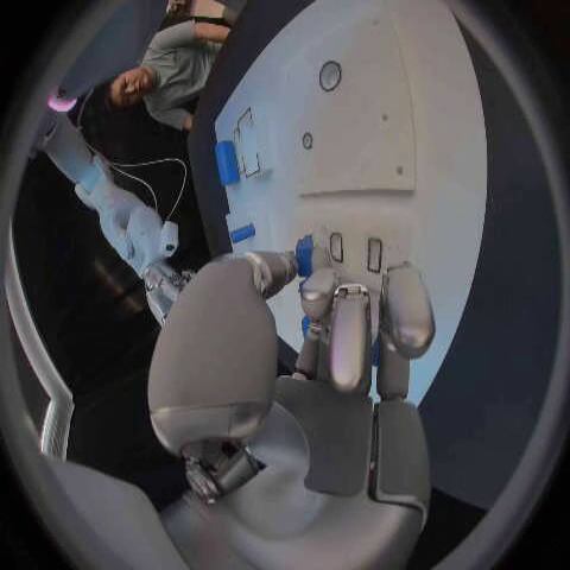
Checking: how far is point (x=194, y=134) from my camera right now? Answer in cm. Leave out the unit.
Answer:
38.4
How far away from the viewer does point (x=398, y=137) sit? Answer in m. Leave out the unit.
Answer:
0.072
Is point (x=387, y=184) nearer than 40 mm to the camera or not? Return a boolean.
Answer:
false
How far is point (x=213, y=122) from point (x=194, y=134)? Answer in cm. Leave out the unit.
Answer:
20.4
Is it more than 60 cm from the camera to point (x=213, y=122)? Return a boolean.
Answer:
false
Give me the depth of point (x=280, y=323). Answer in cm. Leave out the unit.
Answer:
31.1
